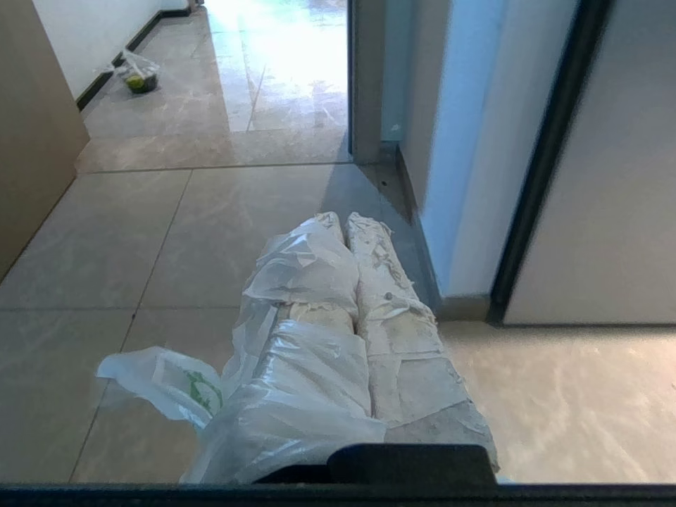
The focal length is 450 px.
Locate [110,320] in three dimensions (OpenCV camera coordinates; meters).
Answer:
(-0.530, 0.157, 1.015)

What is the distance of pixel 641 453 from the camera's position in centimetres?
80.9

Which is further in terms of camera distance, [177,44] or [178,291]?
[177,44]

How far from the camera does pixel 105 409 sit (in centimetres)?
85.3

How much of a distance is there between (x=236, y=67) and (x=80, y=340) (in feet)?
5.194

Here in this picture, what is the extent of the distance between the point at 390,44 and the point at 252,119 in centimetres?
68.6

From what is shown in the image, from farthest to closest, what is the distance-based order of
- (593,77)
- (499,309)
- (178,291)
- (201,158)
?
1. (201,158)
2. (178,291)
3. (499,309)
4. (593,77)

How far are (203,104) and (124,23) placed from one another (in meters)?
0.936

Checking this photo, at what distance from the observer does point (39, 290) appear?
1085 millimetres

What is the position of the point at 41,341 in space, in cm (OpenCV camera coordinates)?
(-66.9, 19.8, 97.1)

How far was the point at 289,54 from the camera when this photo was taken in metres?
2.248

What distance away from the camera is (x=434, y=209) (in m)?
1.036

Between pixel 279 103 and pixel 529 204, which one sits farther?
pixel 279 103

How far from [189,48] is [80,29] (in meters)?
0.606

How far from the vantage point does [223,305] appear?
3.433 ft

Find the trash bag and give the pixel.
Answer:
[287, 373]

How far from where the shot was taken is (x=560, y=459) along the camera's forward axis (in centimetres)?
79.6

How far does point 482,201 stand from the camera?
32.25 inches
